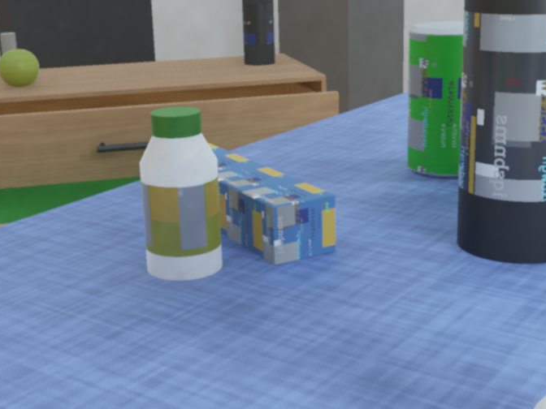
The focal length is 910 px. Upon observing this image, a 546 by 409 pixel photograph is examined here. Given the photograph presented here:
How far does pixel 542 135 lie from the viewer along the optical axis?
21.05 inches

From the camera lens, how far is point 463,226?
581 millimetres

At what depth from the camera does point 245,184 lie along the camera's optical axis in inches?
23.85

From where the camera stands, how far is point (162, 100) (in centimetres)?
174.7

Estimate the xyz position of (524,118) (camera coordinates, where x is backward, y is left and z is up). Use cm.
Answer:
(-53.3, -14.7, 5.0)

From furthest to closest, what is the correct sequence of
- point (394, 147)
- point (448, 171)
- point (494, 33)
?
point (394, 147) > point (448, 171) > point (494, 33)

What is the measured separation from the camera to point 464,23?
1.821 feet

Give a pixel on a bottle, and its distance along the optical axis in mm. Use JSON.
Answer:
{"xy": [180, 198], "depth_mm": 534}

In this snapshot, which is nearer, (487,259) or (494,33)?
(494,33)

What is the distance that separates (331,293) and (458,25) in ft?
1.008

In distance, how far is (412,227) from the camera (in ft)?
2.072

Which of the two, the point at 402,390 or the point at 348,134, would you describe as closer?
the point at 402,390

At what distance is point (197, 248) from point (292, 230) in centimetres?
6.2

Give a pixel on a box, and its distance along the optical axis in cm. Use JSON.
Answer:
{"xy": [273, 211], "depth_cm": 55.7}

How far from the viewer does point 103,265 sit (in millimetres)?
576

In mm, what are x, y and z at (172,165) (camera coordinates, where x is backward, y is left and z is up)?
(-529, 59, 23)

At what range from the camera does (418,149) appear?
74.9cm

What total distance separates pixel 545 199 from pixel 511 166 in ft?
0.094

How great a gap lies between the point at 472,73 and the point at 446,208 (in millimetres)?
148
